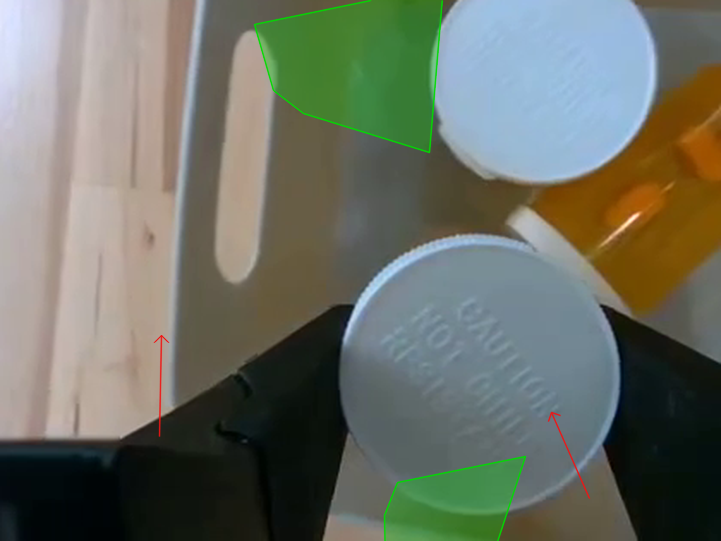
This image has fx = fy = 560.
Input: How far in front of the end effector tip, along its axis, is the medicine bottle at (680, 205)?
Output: The medicine bottle at (680, 205): 3.6 centimetres.
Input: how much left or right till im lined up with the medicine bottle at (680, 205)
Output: I'd say 5.3 centimetres right.
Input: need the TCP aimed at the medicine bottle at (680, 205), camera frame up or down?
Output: The gripper should go up.
